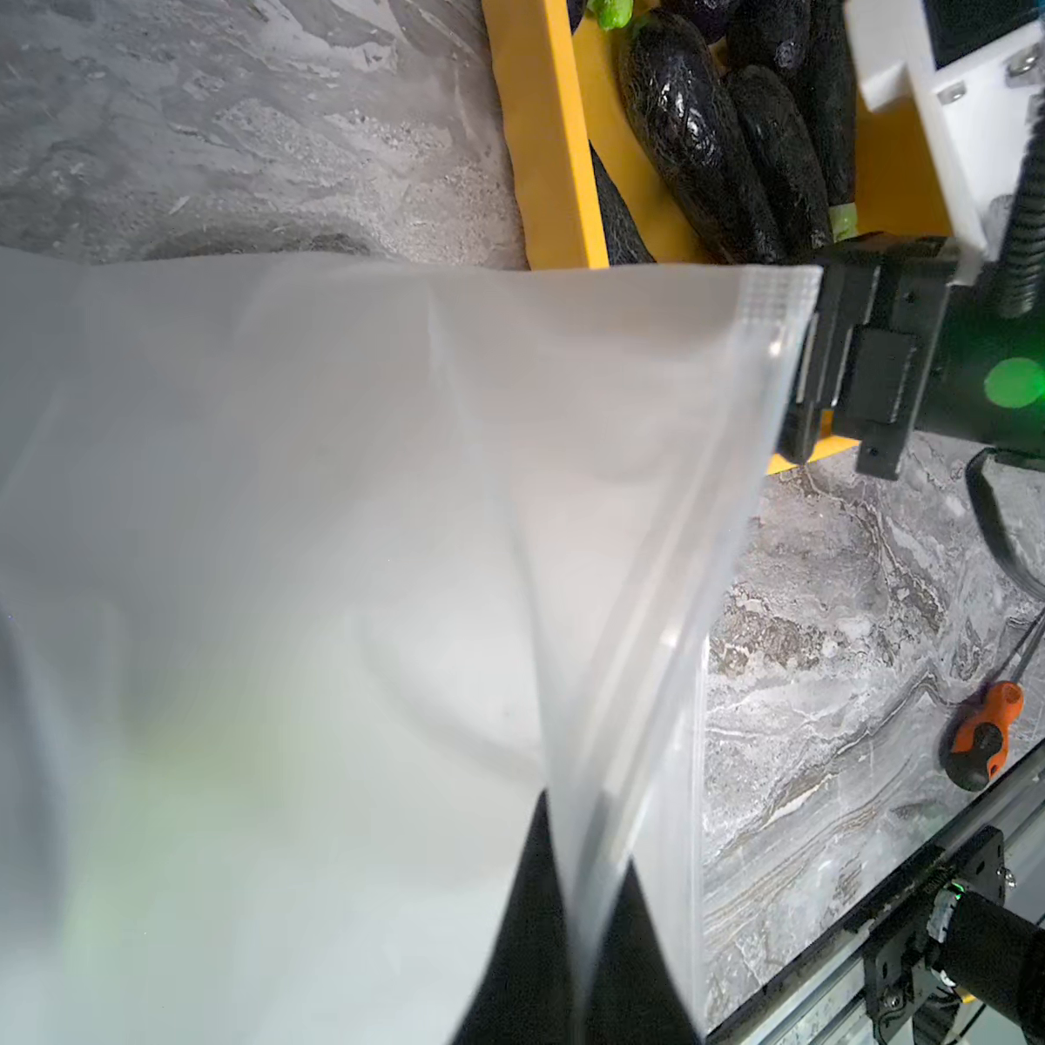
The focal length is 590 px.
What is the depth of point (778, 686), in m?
0.35
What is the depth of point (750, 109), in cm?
27.8
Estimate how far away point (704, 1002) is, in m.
0.33
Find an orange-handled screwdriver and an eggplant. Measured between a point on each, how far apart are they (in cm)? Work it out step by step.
Orange-handled screwdriver: at (974, 759), depth ≈ 44.7 cm
Eggplant: at (684, 121), depth ≈ 25.4 cm
Difference in the image plane ≈ 42.7 cm
Depth difference = 44.7 - 25.4 = 19.3 cm
Total distance = √(difference in the image plane² + depth difference²) = √(42.7² + 19.3²) = 46.9 cm
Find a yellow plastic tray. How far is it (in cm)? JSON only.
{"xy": [556, 74], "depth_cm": 19.2}
